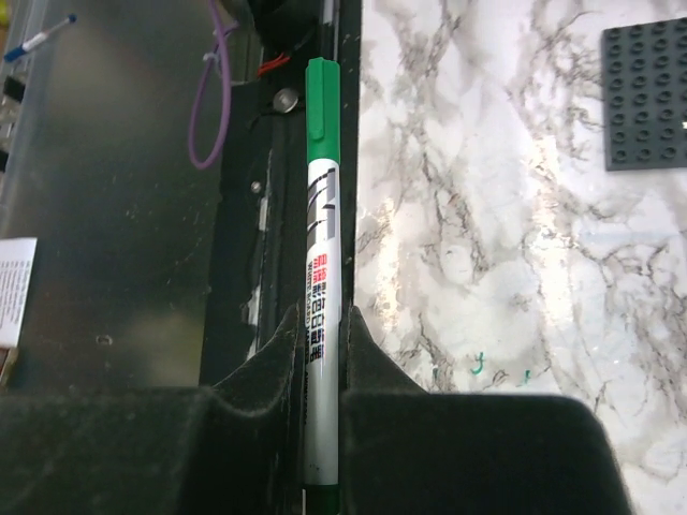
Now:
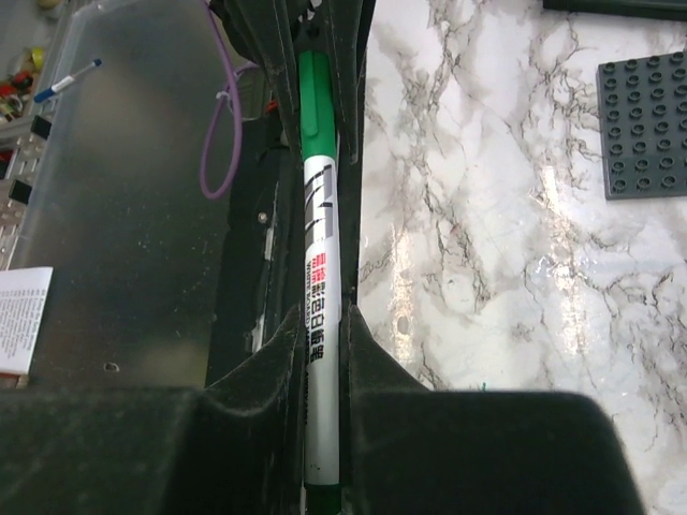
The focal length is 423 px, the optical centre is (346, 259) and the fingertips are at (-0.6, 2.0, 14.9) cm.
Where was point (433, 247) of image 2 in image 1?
[431, 217]
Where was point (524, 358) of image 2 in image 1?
[521, 328]
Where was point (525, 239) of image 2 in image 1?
[524, 210]
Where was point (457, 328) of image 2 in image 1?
[455, 299]
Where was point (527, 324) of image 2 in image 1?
[524, 294]
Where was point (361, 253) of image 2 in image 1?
[358, 224]
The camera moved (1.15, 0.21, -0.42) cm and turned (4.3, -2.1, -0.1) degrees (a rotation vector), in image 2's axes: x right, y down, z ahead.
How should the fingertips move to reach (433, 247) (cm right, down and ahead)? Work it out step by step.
In image 1: (431, 217)
Lens distortion: small
With the camera's turn undone = (431, 217) rotated by (-4.3, 2.1, 0.1) degrees = (447, 249)
Parallax in x = 447 - 433 = 14 px
Pixels from centre = 447 - 346 = 101 px
Depth = (focal length · move right - pixels from centre · move ahead) / parallax = (423 · 1.15 - 101 · (-0.42)) / 14 = (486.45 - (-42.42)) / 14 = 528.87 / 14 = 37.8 cm
Right of the camera = (x - centre x) · depth / focal length = (433 - 346) · 37.8 / 423 = 7.8 cm
Down from the camera = (y - centre y) · depth / focal length = (247 - 259) · 37.8 / 423 = -1.1 cm
From the fingertips = (right, down, depth) - fingertips = (7.8, -1.1, 37.8) - (-0.6, 2.0, 14.9) = (8.4, -3.1, 22.9) cm
Would closing now pinch that exact spot? no
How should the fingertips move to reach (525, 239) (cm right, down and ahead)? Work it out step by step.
In image 1: (524, 210)
Lens distortion: small
With the camera's turn undone = (524, 210) rotated by (-4.3, 2.1, 0.1) degrees = (541, 242)
Parallax in x = 541 - 525 = 16 px
Pixels from centre = 541 - 346 = 195 px
Depth = (focal length · move right - pixels from centre · move ahead) / parallax = (423 · 1.15 - 195 · (-0.42)) / 16 = (486.45 - (-81.9)) / 16 = 568.35 / 16 = 35.5 cm
Right of the camera = (x - centre x) · depth / focal length = (525 - 346) · 35.5 / 423 = 15.0 cm
Down from the camera = (y - centre y) · depth / focal length = (239 - 259) · 35.5 / 423 = -1.7 cm
From the fingertips = (right, down, depth) - fingertips = (15.0, -1.7, 35.5) - (-0.6, 2.0, 14.9) = (15.6, -3.7, 20.6) cm
Would closing now pinch that exact spot? no
